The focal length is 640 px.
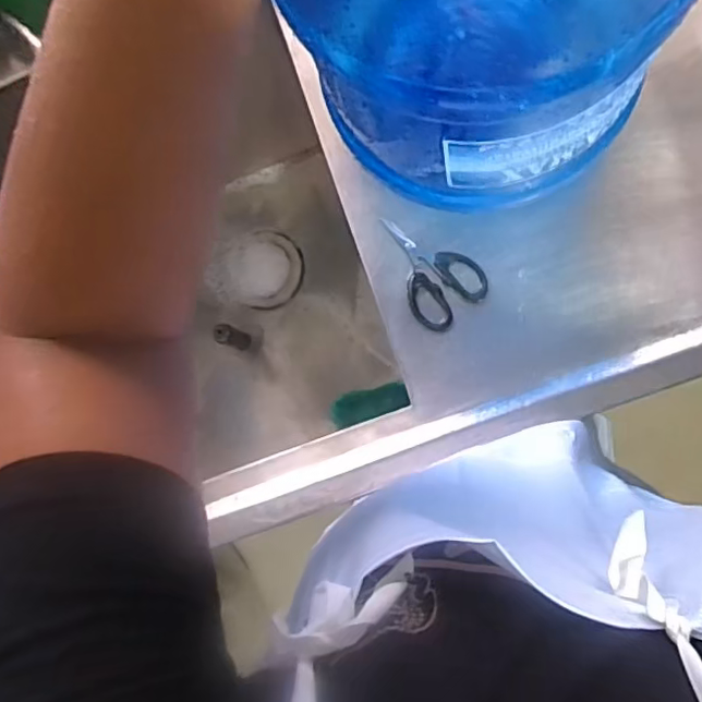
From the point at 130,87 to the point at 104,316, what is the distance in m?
0.080

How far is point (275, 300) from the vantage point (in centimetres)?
97.9

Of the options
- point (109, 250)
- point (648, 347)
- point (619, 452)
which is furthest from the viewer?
point (619, 452)

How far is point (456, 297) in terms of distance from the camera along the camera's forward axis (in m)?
0.562

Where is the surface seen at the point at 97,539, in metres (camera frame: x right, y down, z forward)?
(-0.088, 0.066, 0.227)

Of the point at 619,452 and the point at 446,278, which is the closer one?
the point at 446,278

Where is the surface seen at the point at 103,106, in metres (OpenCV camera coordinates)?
(-0.079, -0.078, 0.220)

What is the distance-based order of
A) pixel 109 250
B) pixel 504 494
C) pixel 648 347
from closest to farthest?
pixel 109 250
pixel 504 494
pixel 648 347

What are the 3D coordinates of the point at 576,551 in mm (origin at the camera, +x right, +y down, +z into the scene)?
(102, 90, 278)

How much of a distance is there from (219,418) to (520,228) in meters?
0.584

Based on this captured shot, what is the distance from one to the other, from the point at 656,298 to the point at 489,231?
15.2cm

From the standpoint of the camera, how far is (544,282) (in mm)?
556

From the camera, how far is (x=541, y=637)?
8.82 inches

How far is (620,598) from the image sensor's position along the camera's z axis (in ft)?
0.794

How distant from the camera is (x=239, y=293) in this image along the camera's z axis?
98.9cm

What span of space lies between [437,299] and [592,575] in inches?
13.24

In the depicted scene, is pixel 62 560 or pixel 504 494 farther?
pixel 504 494

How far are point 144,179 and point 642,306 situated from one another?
1.424ft

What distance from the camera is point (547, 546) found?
28.2 cm

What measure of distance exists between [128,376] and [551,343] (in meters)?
0.395

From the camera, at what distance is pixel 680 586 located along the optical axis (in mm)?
248

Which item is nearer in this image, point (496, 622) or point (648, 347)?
point (496, 622)

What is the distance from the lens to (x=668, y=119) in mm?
548
